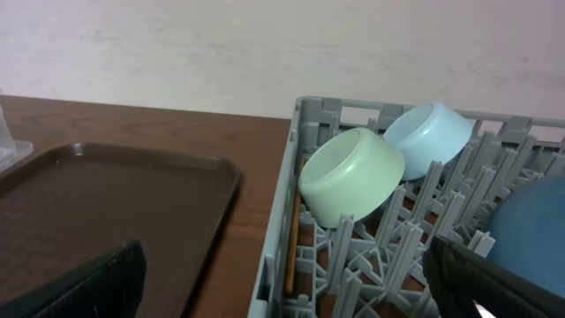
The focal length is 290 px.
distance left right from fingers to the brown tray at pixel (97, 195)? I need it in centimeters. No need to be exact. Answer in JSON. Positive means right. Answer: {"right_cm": -24}
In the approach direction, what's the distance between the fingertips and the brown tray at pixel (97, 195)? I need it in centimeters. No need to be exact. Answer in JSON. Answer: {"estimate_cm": 24}
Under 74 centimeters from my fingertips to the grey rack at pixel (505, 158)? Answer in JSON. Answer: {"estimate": true}
